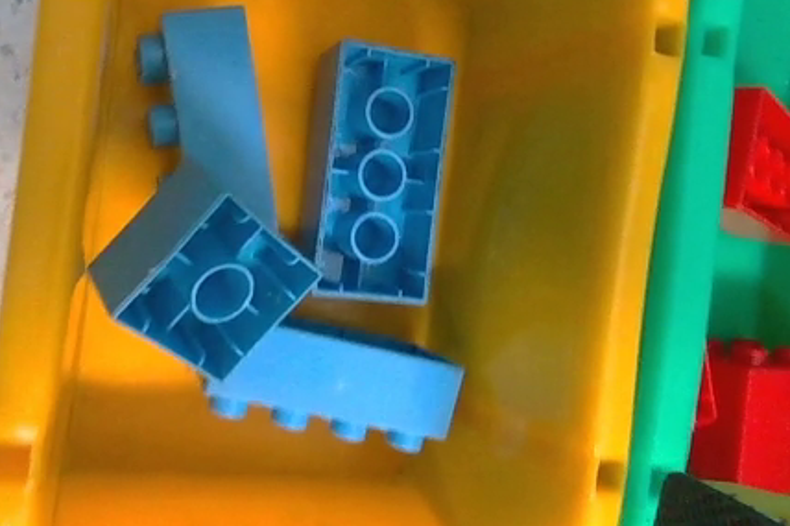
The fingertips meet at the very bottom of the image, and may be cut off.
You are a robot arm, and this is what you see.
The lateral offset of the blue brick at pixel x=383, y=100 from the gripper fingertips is 0.016 m to the right.
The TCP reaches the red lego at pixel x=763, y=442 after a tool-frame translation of 0.130 m to the right, 0.071 m down and 0.094 m forward.
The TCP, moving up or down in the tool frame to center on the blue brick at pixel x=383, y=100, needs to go 0.023 m up.
